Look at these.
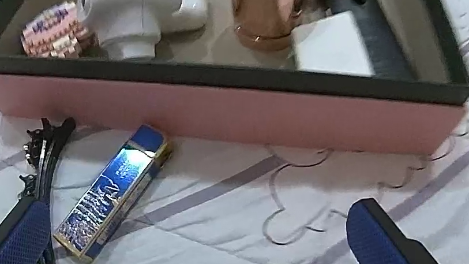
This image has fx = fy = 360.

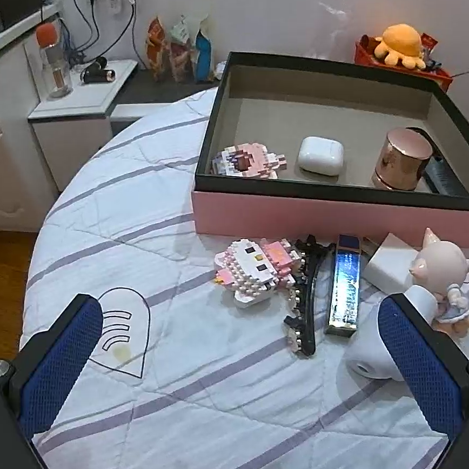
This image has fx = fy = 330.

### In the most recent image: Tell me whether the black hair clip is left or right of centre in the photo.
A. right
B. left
A

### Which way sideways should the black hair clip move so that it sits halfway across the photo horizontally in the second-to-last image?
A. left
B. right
B

